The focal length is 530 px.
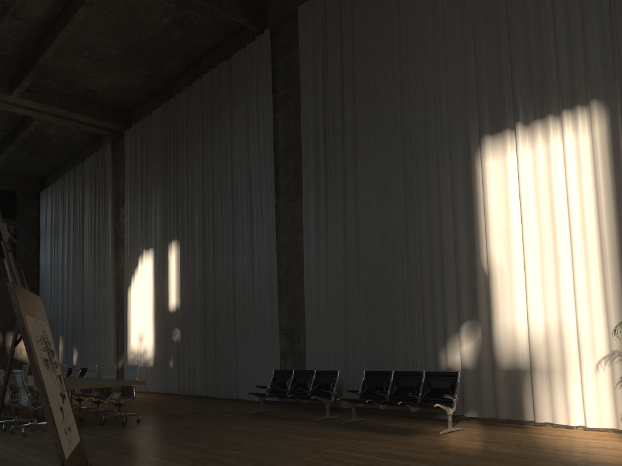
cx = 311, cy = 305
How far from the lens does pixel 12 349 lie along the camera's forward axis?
8.29 feet

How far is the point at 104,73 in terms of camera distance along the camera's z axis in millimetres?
15483

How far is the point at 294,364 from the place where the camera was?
11.6 metres

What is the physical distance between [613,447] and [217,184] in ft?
35.2

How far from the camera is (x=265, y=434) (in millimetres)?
7709

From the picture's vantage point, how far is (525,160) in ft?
25.7

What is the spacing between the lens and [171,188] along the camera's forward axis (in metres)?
15.5

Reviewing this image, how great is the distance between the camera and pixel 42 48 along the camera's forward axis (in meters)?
13.5

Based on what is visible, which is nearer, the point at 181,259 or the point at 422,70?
the point at 422,70

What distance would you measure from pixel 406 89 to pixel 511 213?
3145 mm

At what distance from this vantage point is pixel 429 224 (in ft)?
29.6

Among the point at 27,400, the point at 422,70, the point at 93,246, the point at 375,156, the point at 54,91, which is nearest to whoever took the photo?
the point at 27,400

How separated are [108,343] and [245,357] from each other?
7.79 meters

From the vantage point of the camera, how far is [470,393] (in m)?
8.34

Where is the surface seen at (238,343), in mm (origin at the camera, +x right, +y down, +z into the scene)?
(-1750, 932, 12871)

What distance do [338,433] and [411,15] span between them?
24.0 feet

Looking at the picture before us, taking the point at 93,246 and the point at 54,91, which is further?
the point at 93,246

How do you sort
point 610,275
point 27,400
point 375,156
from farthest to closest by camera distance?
point 375,156
point 27,400
point 610,275

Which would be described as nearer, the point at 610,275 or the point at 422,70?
the point at 610,275

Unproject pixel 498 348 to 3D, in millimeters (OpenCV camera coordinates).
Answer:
(2813, 651, 7986)

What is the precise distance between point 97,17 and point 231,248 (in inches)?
253

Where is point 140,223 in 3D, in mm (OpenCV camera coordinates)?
(-5346, -2560, 16748)

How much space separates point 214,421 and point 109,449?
2.64 metres
